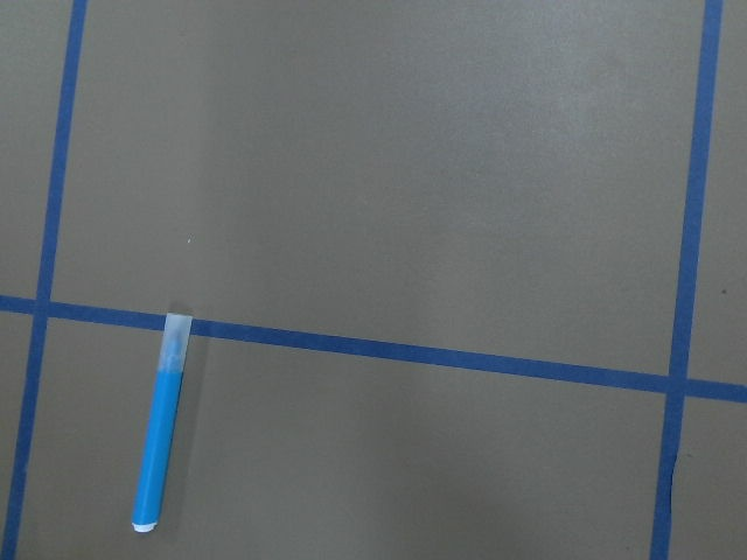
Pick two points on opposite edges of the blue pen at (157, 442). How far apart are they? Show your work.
Physical span ≈ 13.0 cm
Edges: (143, 531), (179, 316)
Apparent span = sqrt((179 - 143)^2 + (531 - 316)^2) = 218 px
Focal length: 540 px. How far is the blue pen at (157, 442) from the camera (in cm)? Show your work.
Depth = focal length * physical span / apparent span = 540 * 13.0 / 218 = 32.2 cm
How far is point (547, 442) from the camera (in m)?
0.31
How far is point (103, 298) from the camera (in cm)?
34.4
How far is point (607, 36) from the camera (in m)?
0.32
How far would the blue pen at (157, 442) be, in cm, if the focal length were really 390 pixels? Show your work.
Depth = focal length * physical span / apparent span = 390 * 13.0 / 218 = 23.3 cm
